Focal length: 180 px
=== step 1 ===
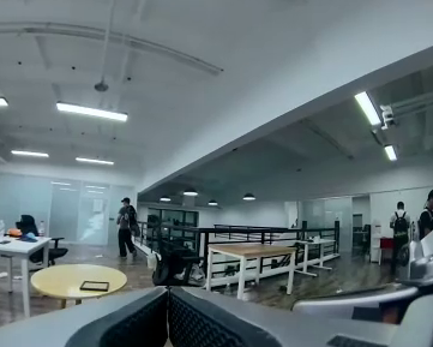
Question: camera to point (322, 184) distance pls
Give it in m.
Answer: 6.69m

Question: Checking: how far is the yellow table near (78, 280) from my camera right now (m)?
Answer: 0.74m

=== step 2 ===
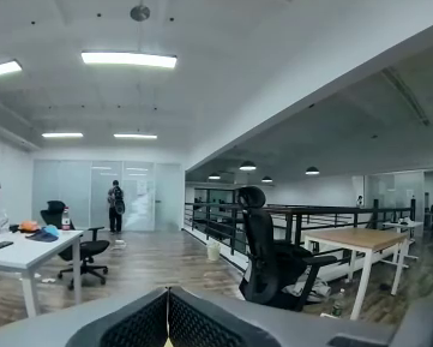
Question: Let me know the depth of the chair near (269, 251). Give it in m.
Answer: 1.10m

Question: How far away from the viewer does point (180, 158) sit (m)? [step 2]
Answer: 6.00m

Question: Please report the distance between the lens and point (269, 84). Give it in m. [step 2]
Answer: 2.45m

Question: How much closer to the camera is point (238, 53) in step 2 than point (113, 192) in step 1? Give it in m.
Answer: 2.31m

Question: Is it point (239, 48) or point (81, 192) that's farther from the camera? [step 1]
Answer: Point (81, 192)

